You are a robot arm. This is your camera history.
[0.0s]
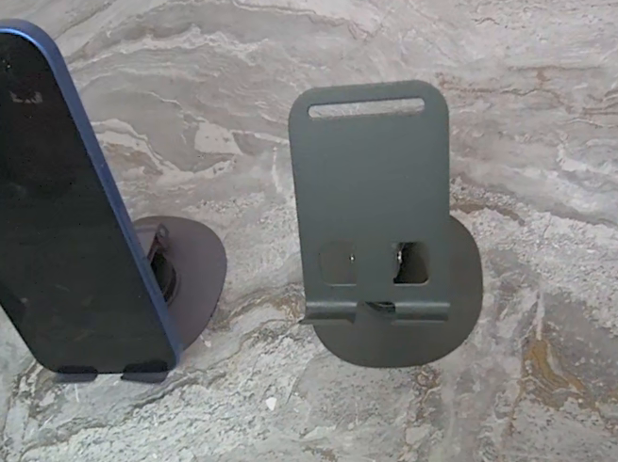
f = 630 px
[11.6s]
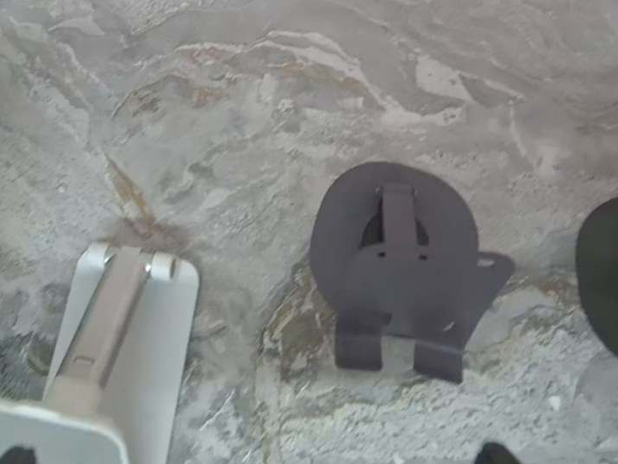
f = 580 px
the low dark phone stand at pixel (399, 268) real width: 9.3 centimeters
